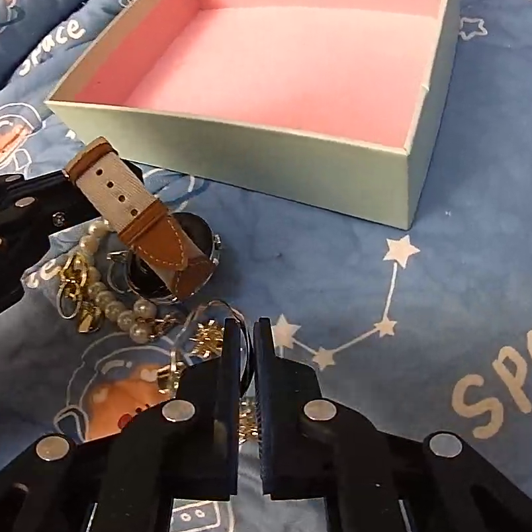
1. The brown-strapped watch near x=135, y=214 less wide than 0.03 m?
Yes.
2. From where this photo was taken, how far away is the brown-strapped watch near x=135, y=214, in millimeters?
121
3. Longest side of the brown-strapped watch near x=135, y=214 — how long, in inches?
2.4
